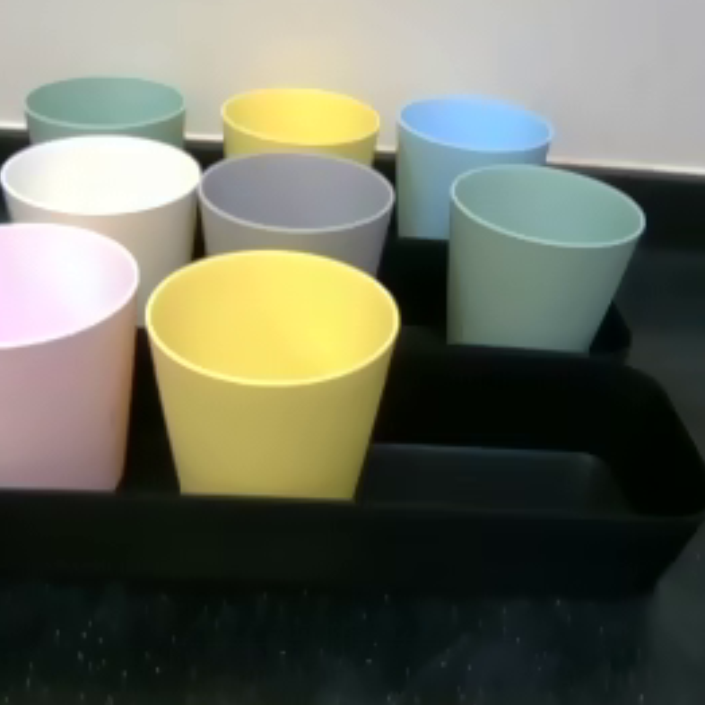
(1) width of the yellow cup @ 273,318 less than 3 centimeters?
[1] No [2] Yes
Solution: [1]
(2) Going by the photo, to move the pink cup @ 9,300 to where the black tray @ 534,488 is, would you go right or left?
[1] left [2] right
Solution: [2]
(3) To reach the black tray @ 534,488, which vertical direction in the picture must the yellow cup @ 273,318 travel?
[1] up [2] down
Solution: [2]
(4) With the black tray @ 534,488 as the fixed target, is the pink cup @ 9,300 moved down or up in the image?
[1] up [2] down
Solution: [2]
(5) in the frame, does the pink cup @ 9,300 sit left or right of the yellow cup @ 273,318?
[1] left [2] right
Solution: [1]
